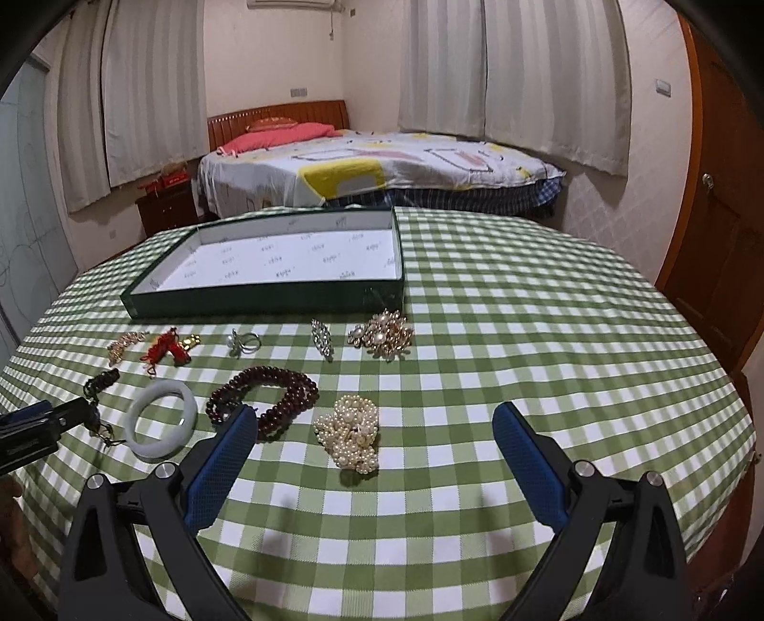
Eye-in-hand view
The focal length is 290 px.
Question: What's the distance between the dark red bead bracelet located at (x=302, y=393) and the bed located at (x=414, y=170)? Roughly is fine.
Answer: 73 cm

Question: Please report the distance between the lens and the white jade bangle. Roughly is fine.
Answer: 16 cm

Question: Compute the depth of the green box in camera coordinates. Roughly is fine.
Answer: 34 cm

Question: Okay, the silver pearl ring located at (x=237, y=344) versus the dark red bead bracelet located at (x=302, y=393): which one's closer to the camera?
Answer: the dark red bead bracelet

